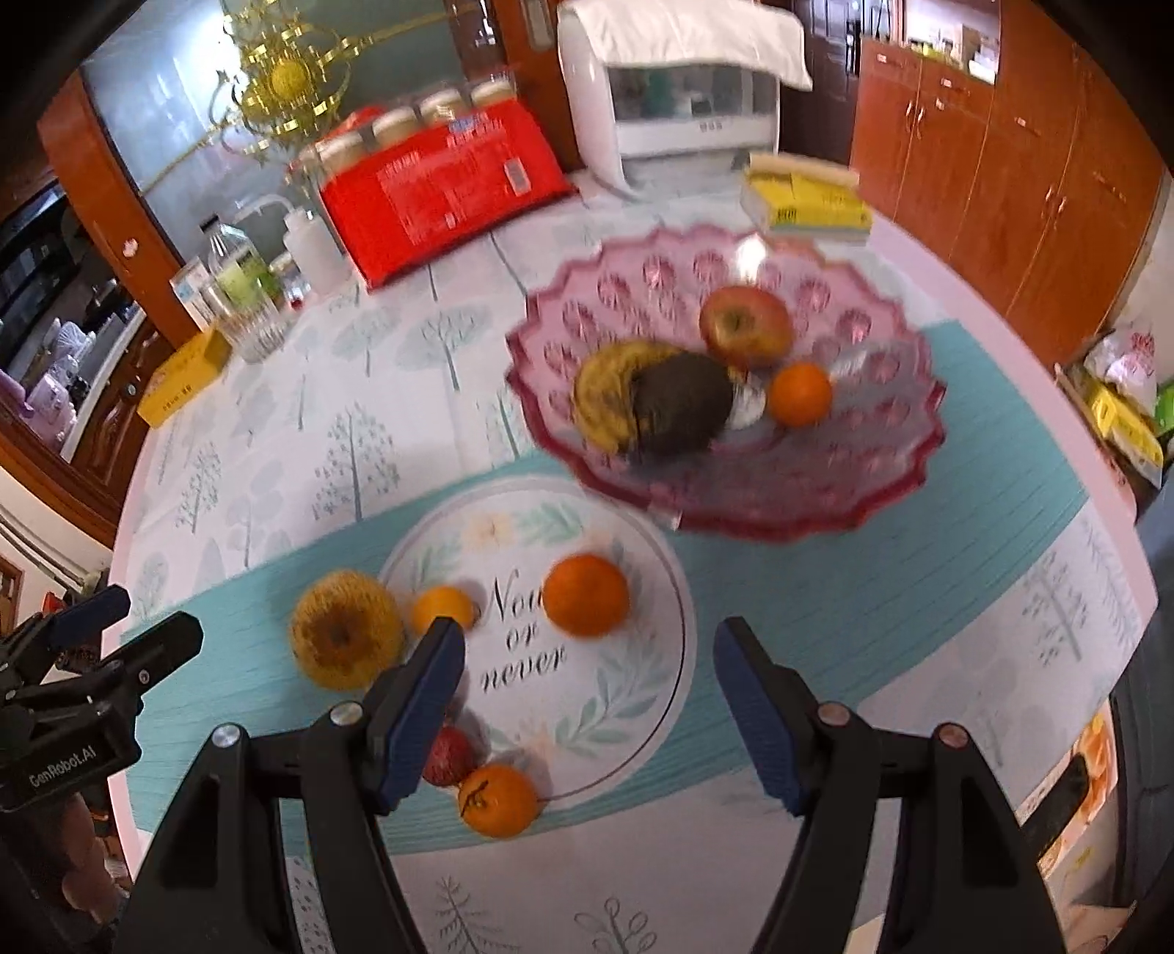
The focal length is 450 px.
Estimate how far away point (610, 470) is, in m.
0.22
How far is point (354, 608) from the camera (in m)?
0.21
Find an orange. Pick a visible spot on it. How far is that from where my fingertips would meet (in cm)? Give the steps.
Where the fingertips would meet: pixel (592, 628), depth ≈ 12.9 cm
Orange: pixel (585, 591), depth ≈ 21.8 cm
Forward = object depth - fingertip depth = 21.8 - 12.9 = 8.9 cm
Right of the fingertips ≈ -0.3 cm
Down from the fingertips ≈ 0.6 cm
Total distance = √(forward² + right² + down²) = √(8.9² + (-0.3)² + 0.6²) = 8.9 cm
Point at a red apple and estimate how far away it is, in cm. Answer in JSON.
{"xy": [748, 329], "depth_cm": 26.8}
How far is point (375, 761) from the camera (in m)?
0.06
